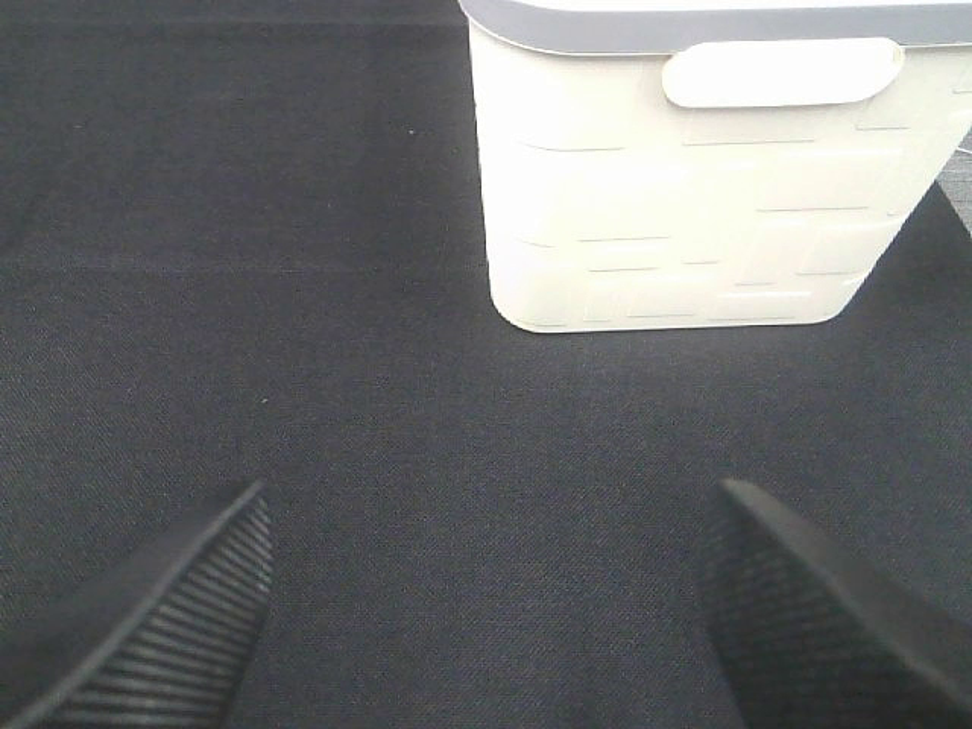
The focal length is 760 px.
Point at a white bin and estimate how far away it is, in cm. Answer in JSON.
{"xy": [682, 198], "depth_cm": 33.4}
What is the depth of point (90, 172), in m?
0.506
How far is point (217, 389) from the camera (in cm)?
40.1
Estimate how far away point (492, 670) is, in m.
0.316
